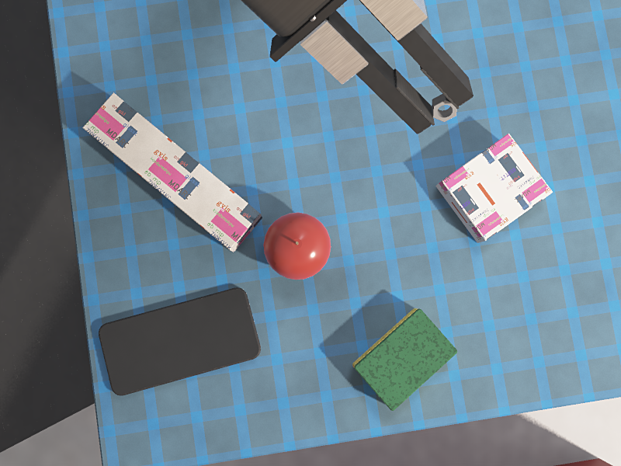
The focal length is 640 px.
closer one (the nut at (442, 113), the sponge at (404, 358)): the nut
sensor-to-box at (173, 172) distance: 63.1 cm
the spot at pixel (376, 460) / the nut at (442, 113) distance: 119.1 cm
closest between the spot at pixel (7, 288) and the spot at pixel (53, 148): the spot at pixel (7, 288)
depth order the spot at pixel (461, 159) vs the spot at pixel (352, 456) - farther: the spot at pixel (352, 456)
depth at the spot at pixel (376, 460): 146.9 cm
